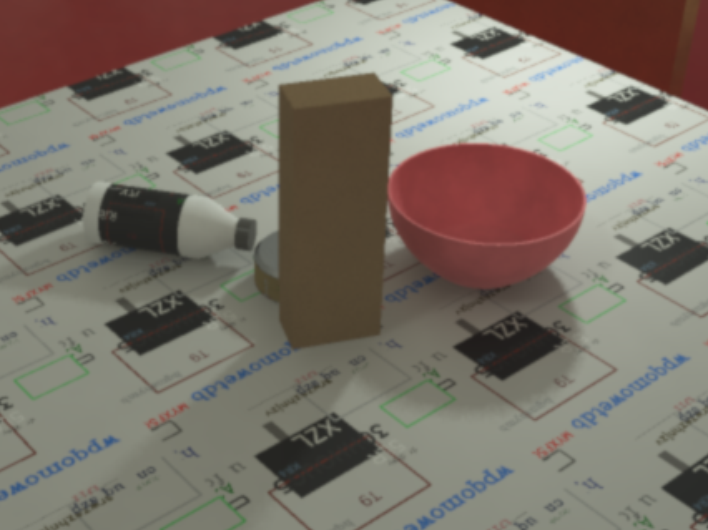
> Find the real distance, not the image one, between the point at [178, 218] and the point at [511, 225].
12 inches
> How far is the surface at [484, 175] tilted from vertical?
22°
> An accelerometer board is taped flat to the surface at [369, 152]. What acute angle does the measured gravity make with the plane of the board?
0°
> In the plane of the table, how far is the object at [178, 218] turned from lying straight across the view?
12°
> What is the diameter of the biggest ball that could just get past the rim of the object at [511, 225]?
7 inches
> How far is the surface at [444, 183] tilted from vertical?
27°
